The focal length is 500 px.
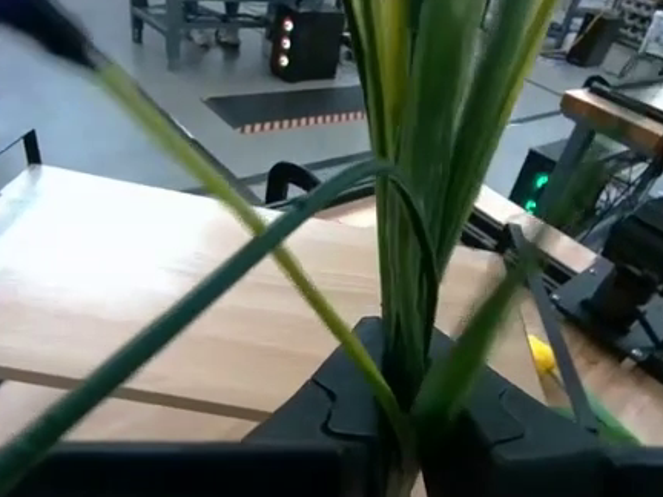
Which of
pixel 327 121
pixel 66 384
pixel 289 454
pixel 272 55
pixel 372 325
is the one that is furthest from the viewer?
pixel 272 55

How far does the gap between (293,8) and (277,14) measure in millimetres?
152

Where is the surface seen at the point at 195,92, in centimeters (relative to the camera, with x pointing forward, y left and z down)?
(308.7, 82.4, -95.0)

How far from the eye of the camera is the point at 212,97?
307.2 centimetres

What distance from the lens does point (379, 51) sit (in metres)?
0.085

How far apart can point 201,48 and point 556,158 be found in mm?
2781

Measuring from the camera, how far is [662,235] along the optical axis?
1.671 ft

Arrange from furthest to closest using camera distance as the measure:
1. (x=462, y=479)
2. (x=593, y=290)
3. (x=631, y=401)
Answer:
(x=593, y=290), (x=631, y=401), (x=462, y=479)

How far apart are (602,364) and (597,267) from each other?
150 millimetres

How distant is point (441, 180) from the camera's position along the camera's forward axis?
0.088m

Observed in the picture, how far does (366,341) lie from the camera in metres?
0.092

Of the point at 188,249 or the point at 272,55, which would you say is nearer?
the point at 188,249

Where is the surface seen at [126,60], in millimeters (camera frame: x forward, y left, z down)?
(3278, 1317, -1212)

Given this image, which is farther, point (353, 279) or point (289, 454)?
point (353, 279)

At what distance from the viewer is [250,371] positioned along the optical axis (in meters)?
0.285

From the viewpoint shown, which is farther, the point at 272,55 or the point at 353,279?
the point at 272,55

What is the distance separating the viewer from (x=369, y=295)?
358 mm

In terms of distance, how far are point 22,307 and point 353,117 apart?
309.3cm

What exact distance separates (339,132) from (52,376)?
2855 millimetres

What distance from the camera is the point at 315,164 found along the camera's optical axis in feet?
8.660

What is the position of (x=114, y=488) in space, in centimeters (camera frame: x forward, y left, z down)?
(3.5, 1.5, 1.7)

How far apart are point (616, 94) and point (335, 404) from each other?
1.848 metres

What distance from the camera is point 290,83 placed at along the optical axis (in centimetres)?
349.5
